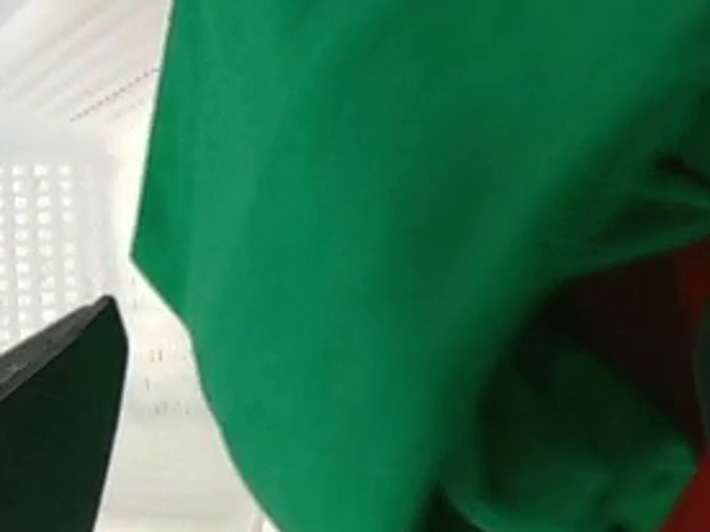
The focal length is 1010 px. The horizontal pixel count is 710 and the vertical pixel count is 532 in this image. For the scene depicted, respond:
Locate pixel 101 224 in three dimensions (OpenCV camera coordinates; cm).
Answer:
(-16.4, -2.8, 66.7)

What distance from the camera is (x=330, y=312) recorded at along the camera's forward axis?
0.181m

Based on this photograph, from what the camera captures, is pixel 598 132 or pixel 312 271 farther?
pixel 312 271

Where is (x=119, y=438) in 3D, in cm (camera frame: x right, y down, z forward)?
(-15.2, 11.1, 67.7)

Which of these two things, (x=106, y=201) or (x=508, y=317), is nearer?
(x=508, y=317)

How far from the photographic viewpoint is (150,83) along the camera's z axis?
59.0cm

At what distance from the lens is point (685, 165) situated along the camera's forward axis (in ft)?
0.490

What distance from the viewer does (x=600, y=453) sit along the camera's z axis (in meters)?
0.183

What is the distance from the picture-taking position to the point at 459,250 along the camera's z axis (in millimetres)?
159

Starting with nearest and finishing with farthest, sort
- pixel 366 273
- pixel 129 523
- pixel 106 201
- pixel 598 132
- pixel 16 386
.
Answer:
pixel 16 386
pixel 598 132
pixel 366 273
pixel 129 523
pixel 106 201

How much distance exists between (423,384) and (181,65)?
0.162m

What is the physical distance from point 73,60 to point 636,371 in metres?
0.437

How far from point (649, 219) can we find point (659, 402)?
0.192 feet

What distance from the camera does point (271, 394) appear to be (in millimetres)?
199

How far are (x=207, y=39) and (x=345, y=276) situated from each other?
0.112 metres

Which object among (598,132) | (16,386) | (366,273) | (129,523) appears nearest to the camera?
(16,386)

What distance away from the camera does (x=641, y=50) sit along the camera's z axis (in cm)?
14.1

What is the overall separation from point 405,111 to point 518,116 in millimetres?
23

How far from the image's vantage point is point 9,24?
1.748 feet

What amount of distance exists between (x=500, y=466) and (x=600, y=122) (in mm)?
63

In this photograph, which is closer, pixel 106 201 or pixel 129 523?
pixel 129 523

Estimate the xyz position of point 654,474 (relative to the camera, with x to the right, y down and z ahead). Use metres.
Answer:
(0.057, 0.039, 0.190)

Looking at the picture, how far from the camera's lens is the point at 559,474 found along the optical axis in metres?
0.176
